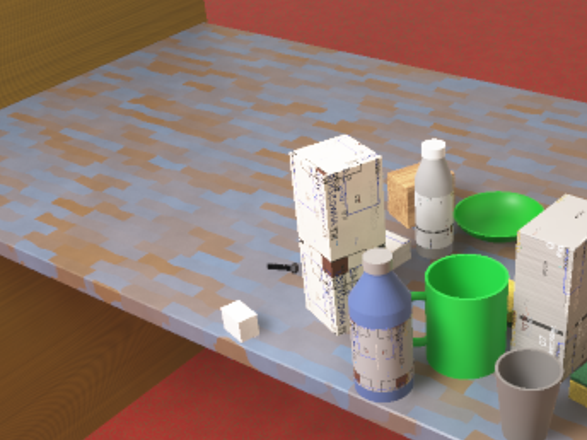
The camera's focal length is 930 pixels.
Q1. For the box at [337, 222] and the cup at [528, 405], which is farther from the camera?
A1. The box

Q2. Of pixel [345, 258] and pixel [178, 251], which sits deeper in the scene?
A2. Pixel [178, 251]

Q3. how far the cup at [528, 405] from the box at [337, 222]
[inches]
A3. Around 11.4 in

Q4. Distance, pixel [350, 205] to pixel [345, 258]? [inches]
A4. Around 2.5 in

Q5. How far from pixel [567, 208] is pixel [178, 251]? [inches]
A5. Around 21.7 in

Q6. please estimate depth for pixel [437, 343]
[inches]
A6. Around 38.7 in

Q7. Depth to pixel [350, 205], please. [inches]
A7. Around 39.7 in

